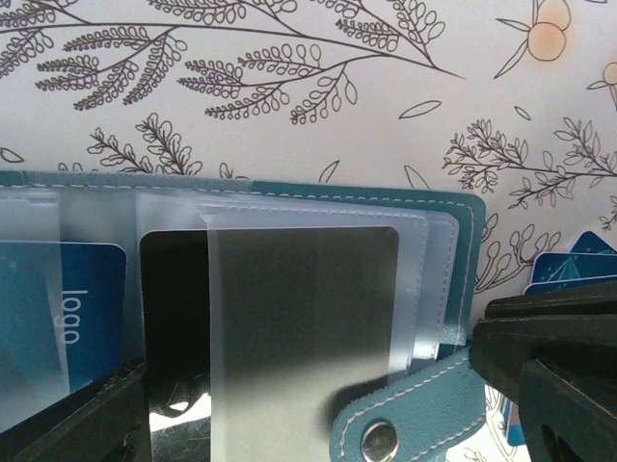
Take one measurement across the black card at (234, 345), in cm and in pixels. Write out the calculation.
True span ≈ 5.4 cm
Endpoints: (146, 347), (390, 343)
Span in pixels = sqrt((390 - 146)^2 + (347 - 343)^2) = 244 px
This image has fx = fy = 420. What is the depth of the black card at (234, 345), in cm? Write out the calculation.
Distance = focal length * true span / span in pixels = 420 * 5.4 / 244 = 9.3 cm
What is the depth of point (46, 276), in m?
0.08
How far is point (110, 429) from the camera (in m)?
0.07
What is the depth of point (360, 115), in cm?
9.7
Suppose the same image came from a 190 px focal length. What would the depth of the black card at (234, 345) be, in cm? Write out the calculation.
Distance = focal length * true span / span in pixels = 190 * 5.4 / 244 = 4.2 cm
